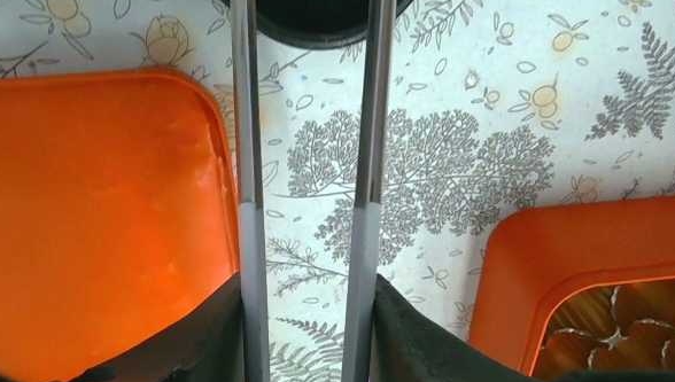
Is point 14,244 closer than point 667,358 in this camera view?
Yes

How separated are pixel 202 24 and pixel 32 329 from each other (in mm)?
183

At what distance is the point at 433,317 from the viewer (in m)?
0.289

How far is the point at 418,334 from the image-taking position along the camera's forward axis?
9.3 cm

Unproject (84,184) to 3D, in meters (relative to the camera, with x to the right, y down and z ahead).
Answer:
(-0.111, -0.003, 0.212)

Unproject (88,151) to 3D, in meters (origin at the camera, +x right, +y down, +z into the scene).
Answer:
(-0.106, -0.017, 0.206)

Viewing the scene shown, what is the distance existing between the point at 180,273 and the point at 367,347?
15.1 cm

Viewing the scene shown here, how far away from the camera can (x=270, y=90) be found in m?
0.209

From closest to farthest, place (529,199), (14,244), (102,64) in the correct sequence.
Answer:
(102,64) < (14,244) < (529,199)

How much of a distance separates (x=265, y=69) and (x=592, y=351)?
22.1 cm

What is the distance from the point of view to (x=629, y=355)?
270 millimetres

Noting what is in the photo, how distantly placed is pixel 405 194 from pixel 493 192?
4.5 centimetres

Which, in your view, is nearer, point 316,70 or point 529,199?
point 316,70

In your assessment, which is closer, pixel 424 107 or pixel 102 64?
pixel 102 64

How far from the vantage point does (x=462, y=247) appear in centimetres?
26.6

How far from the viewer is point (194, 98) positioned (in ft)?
0.659

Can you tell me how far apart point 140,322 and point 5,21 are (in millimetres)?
154

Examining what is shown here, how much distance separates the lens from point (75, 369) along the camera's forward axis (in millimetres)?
266

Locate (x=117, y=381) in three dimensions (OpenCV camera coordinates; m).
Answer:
(-0.031, 0.026, 0.066)

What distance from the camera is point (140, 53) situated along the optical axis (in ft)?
0.636

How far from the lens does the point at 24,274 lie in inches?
9.06

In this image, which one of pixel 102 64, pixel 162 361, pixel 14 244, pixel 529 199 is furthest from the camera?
pixel 529 199

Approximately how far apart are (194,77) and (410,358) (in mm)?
158
